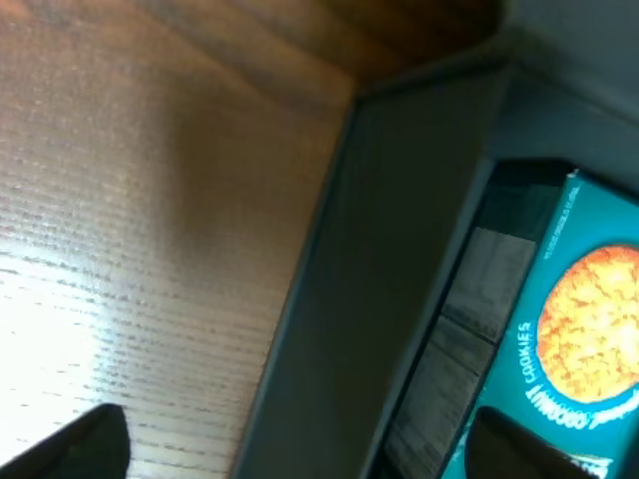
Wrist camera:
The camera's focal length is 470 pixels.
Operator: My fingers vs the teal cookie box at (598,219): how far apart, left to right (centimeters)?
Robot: Maybe 10.3 cm to the right.
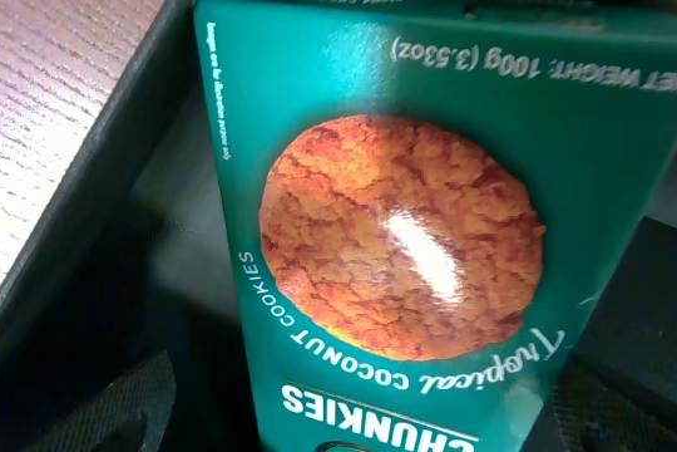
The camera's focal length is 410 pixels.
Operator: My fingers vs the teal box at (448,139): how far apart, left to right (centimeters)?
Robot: Maybe 1.6 cm to the right.
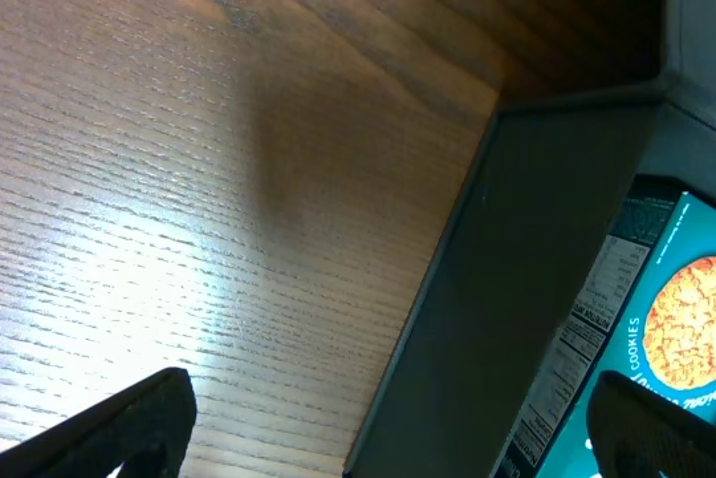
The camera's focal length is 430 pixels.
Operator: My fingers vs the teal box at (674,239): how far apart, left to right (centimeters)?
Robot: Maybe 11.0 cm to the right.
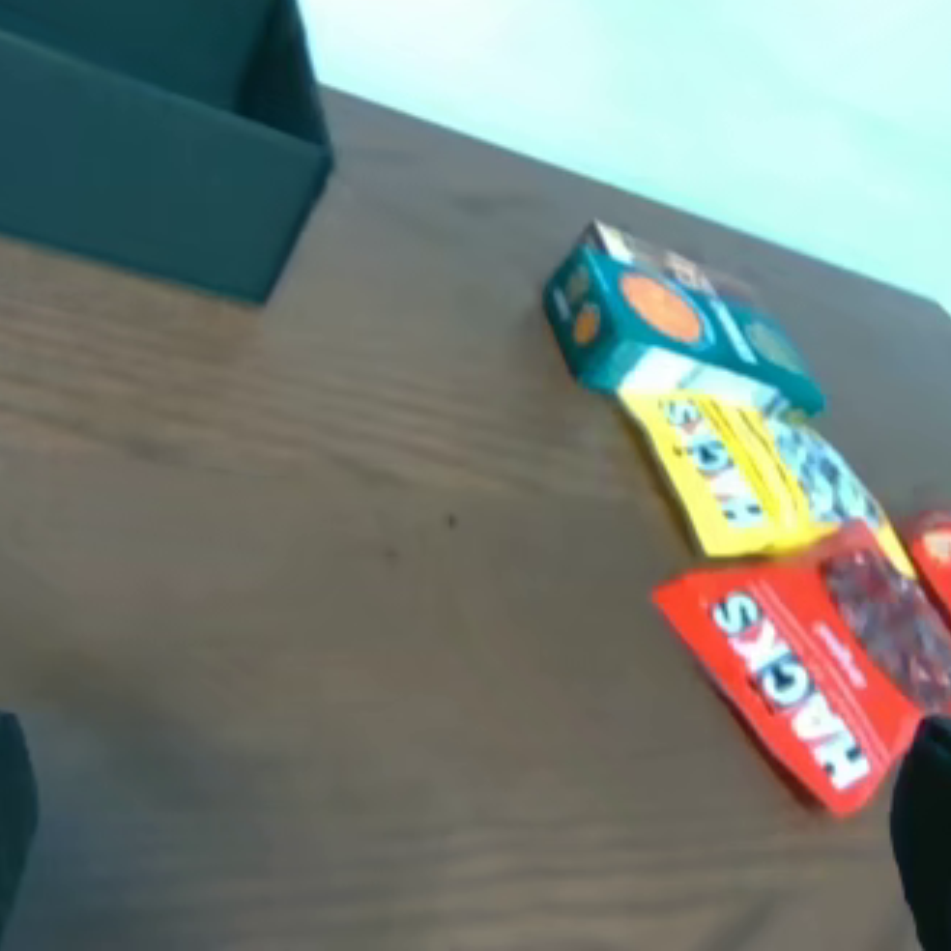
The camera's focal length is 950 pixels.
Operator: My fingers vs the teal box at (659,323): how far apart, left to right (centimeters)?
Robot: Maybe 11.0 cm to the right.
